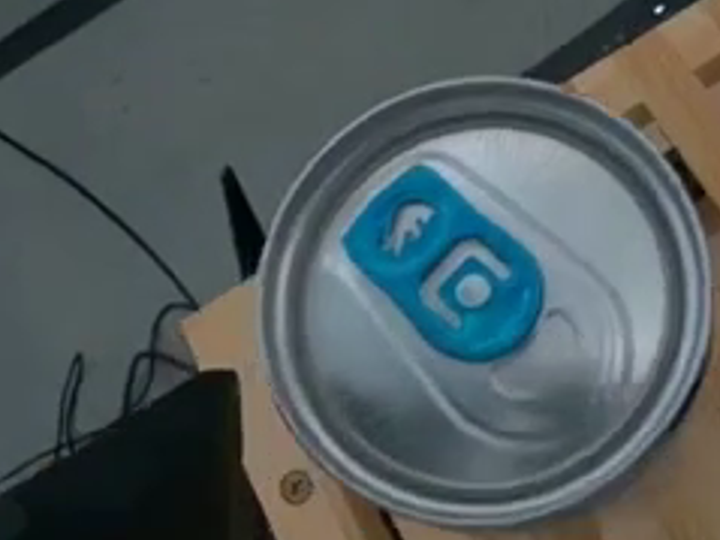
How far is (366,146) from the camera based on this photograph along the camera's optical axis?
11.7 centimetres

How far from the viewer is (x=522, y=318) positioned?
0.105 meters

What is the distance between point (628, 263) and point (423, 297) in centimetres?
2.3

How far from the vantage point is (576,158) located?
0.109 metres

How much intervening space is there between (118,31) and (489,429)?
1.594 meters

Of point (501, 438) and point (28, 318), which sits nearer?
point (501, 438)

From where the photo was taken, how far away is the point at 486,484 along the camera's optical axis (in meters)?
0.104

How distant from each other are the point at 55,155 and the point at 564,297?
5.103 feet

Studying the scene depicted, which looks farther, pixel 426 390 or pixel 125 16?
pixel 125 16

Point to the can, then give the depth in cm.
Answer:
[489,297], 10.7 cm

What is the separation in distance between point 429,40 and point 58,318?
27.02 inches

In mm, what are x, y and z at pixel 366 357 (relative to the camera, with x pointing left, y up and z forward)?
(-1, -10, 111)

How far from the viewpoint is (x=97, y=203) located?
1515mm

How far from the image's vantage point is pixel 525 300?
106 mm

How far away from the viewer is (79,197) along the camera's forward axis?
1530 millimetres

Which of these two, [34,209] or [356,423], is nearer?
[356,423]

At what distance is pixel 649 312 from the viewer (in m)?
0.103

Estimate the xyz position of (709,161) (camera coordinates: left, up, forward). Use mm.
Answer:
(-88, 27, 239)
